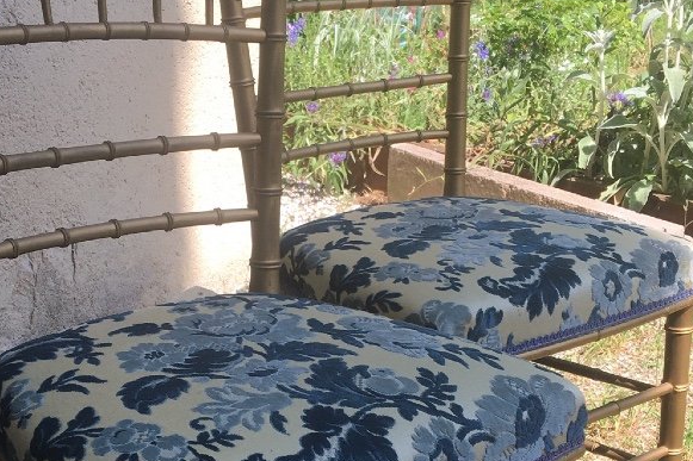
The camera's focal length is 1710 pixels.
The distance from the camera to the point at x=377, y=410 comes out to 1.2 m.
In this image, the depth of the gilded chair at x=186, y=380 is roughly 1.2 m.
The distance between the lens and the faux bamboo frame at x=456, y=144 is 1.8 m.
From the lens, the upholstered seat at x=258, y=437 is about 1.1 m away.
